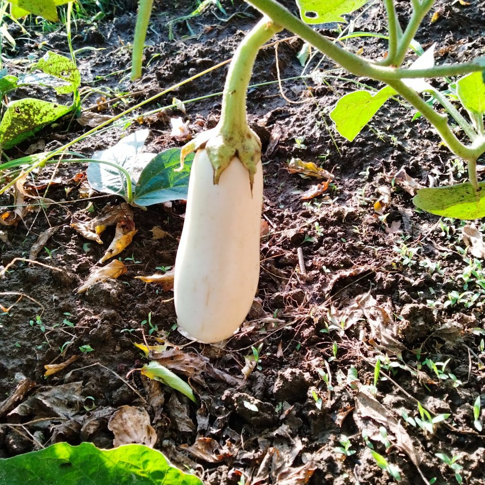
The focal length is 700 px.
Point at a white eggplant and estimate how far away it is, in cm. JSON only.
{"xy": [218, 249], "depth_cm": 49.2}
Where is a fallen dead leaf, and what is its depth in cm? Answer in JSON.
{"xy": [193, 366], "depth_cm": 61.1}
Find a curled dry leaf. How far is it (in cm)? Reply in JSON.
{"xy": [387, 421], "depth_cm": 56.0}
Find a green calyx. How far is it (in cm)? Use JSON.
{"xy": [234, 110], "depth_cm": 47.0}
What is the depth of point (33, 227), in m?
0.72
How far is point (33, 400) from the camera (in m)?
0.58
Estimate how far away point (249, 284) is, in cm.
51.3
